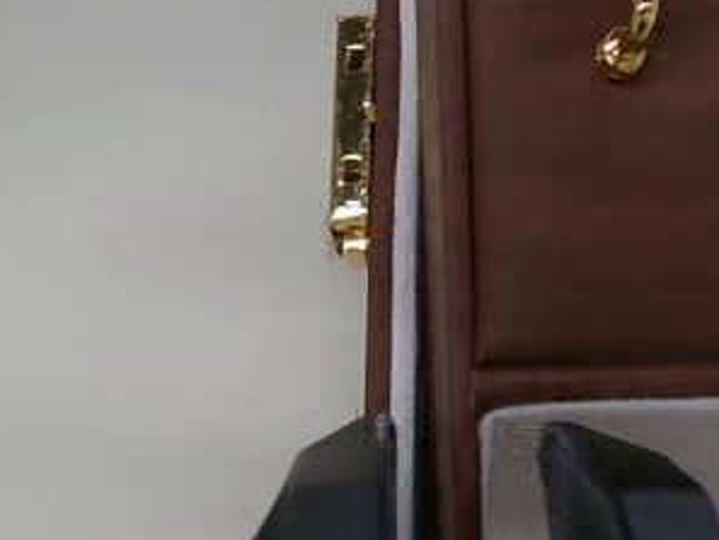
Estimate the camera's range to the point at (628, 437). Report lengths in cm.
10.0 centimeters.
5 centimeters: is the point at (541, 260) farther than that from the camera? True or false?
True.
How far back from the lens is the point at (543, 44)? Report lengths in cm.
10.0 centimeters.
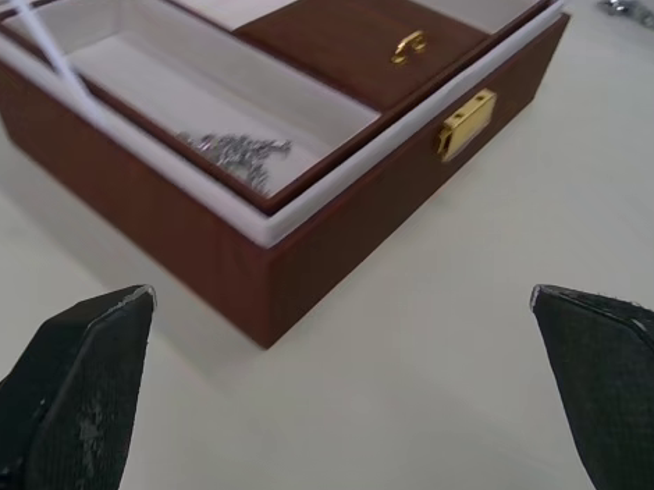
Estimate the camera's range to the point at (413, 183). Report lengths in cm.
22.7 centimeters.
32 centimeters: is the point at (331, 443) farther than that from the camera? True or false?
False.
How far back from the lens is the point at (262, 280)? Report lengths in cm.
16.7 centimeters.
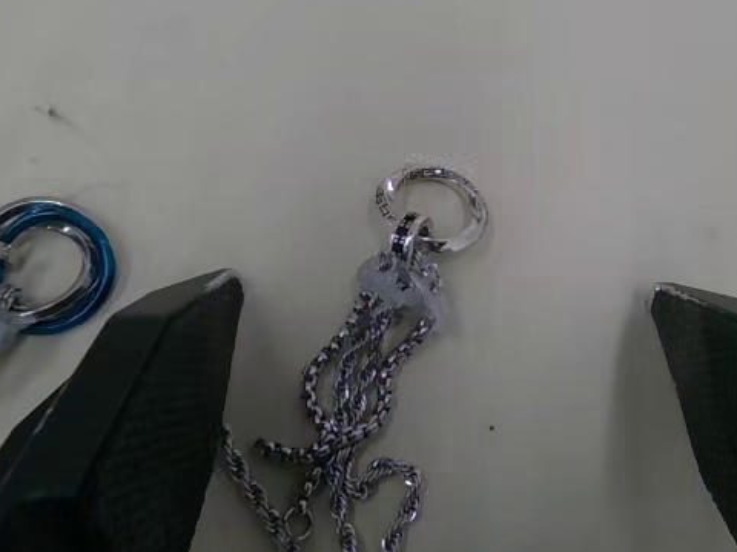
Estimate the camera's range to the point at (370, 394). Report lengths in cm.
9.6 centimeters.
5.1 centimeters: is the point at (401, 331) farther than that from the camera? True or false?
True.
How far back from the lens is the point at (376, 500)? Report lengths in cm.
9.1 centimeters.
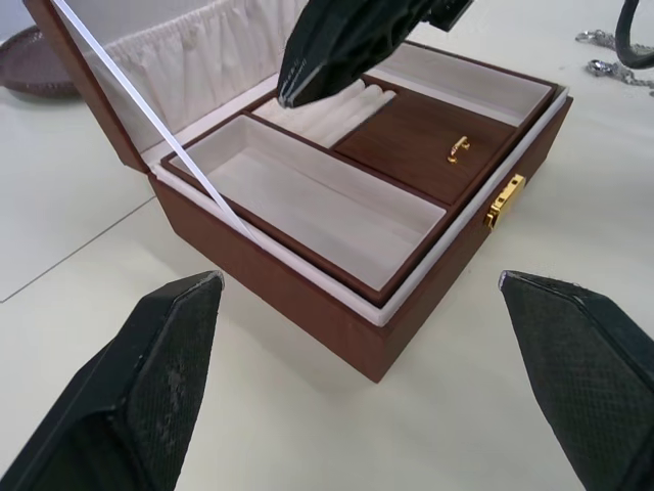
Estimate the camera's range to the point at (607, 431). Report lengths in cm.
6.4 centimeters.
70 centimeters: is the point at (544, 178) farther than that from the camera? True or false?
False.
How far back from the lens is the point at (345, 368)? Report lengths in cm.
21.2 centimeters.
